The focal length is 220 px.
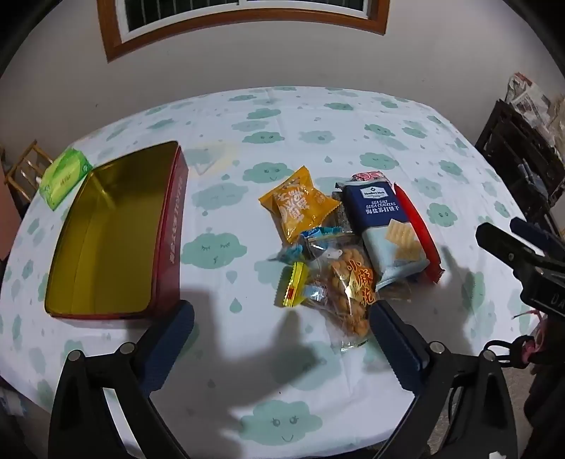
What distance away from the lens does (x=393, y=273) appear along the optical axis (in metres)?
0.161

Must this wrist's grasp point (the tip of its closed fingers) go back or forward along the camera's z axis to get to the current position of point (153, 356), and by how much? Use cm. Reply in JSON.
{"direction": "back", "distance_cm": 6.9}

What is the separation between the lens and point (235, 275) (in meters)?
0.206

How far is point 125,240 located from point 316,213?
0.777 feet

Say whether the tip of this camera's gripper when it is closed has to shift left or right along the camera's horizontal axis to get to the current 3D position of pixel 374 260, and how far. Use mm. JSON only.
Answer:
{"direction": "right", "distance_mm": 78}

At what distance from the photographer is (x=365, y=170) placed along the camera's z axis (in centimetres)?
29.3

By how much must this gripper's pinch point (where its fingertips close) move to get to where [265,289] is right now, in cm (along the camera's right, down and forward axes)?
(-1.5, 1.1, 6.9)

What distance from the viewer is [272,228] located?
236 mm

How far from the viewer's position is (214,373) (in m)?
0.156

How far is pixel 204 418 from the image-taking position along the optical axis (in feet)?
0.429

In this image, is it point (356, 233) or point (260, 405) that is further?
point (356, 233)

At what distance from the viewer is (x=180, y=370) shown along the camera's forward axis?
0.154 metres

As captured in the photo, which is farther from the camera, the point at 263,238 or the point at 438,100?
the point at 438,100

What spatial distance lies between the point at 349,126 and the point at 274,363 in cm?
40.5

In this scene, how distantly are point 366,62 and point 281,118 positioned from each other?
1050 mm

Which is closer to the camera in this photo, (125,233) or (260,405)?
(260,405)

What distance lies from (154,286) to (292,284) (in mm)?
113

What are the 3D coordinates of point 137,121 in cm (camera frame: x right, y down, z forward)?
(-38.6, -31.7, 42.1)

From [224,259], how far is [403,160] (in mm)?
327

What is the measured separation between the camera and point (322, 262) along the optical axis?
177 millimetres

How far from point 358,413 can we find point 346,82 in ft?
4.627

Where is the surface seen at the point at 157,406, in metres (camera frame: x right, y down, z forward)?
(-0.115, 0.153, 0.131)

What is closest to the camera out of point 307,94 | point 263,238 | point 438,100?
point 263,238

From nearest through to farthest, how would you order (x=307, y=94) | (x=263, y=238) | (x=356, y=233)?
(x=356, y=233)
(x=263, y=238)
(x=307, y=94)

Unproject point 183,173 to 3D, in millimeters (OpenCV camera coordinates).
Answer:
(-132, -89, 261)

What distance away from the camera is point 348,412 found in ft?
0.445

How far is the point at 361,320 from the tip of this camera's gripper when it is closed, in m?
0.074
